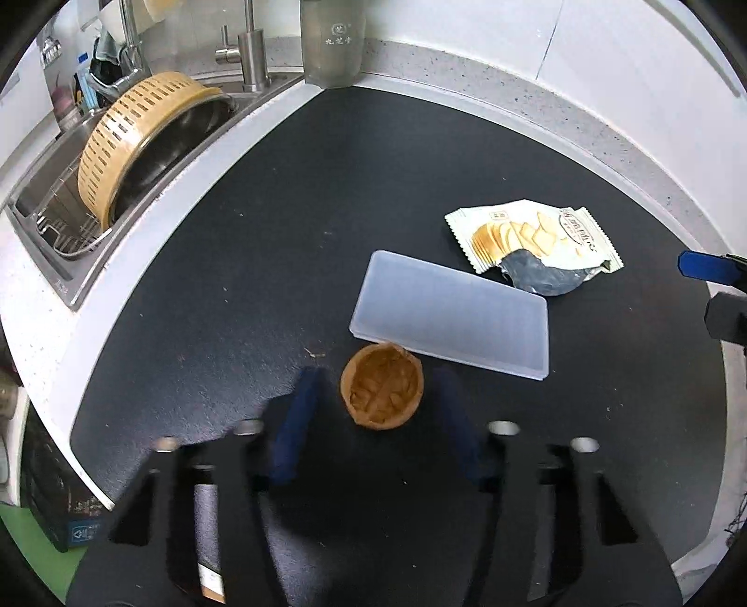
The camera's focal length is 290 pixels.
Q: Would the brown walnut half-shell turn out too wide for fingers spreading to 0.7 inches?
A: Yep.
Q: With the brown walnut half-shell as the fixed target, is the opened cracker bag seen at (532,241) moved down or up in the image?
A: down
Q: Direction check: does moving the opened cracker bag seen at (532,241) to the brown walnut half-shell mean going left or right in the image?
A: left
Q: How should the translucent plastic lid seen at (450,317) be displaced, using the camera's left/right, up/down and forward/back directions, so that it sits where the brown walnut half-shell seen at (382,395) is? [inches]
A: left: 1.4, down: 1.3, back: 0.9
